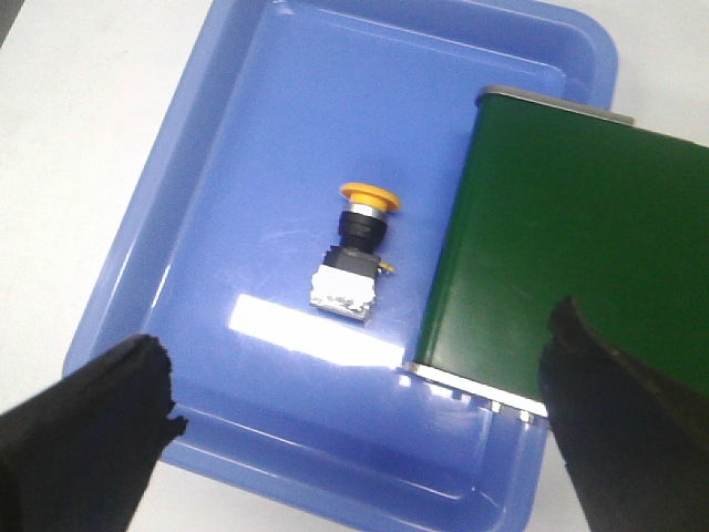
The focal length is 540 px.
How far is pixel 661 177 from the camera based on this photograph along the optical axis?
28.1 centimetres

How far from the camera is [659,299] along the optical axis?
0.867 ft

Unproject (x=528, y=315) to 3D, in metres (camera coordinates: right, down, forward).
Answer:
(0.084, 0.036, 0.264)

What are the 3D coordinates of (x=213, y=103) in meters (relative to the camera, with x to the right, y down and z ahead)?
(-0.094, -0.091, 0.359)

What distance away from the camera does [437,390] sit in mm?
319

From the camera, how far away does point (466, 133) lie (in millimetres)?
362

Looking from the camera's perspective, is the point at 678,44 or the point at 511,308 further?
the point at 678,44

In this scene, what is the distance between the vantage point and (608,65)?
340mm

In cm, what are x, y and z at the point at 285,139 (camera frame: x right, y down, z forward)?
(-4.7, -6.9, 36.6)

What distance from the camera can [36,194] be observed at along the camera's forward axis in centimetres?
35.7

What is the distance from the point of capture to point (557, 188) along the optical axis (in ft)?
0.92

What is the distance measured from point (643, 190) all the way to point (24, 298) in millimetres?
361

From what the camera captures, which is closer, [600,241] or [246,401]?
[600,241]

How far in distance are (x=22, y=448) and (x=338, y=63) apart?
1.143 ft

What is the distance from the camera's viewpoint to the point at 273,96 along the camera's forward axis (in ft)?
1.23

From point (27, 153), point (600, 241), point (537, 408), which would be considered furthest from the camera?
point (27, 153)

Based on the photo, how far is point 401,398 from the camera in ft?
1.04

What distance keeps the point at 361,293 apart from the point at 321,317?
39 millimetres

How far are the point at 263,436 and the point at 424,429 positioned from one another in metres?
0.09

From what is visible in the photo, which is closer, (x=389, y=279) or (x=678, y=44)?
(x=389, y=279)

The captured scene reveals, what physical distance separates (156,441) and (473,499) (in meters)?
0.25

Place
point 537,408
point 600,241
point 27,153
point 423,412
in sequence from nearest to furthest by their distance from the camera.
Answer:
1. point 537,408
2. point 600,241
3. point 423,412
4. point 27,153

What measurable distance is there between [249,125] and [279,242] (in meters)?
0.09
